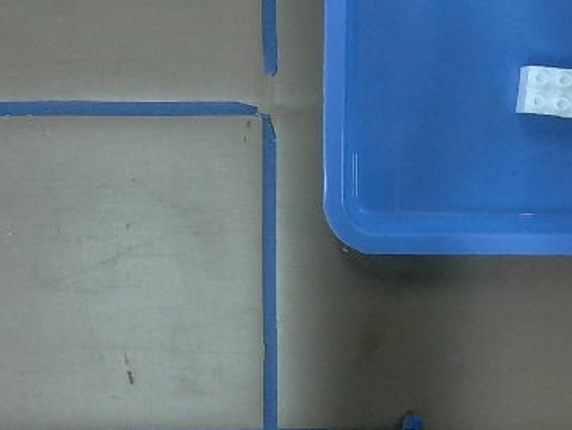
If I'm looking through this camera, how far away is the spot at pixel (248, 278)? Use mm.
526 mm.
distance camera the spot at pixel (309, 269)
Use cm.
52 cm.
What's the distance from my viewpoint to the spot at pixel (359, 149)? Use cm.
51 cm.
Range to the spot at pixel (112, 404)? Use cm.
54 cm.
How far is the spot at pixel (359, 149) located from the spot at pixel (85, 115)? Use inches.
8 in.
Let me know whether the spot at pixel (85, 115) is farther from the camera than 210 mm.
Yes.
